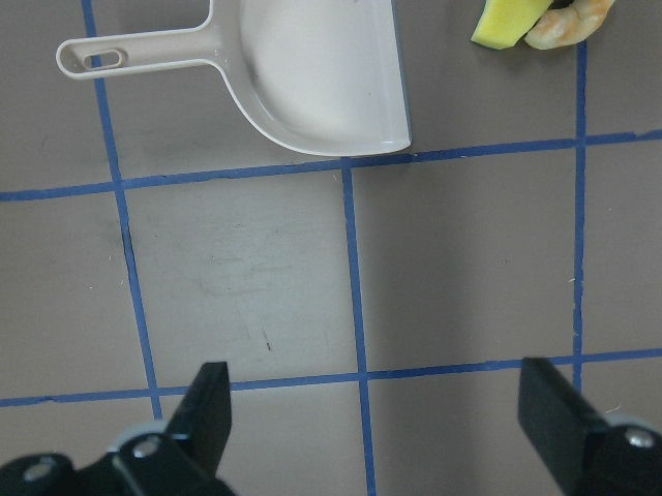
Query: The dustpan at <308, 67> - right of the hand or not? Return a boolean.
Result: False
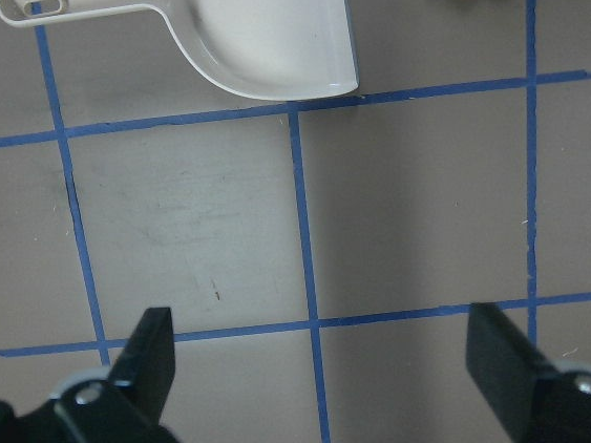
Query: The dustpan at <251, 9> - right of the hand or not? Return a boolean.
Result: False
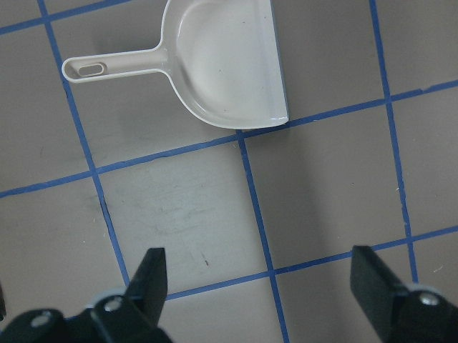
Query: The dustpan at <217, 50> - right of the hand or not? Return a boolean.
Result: False
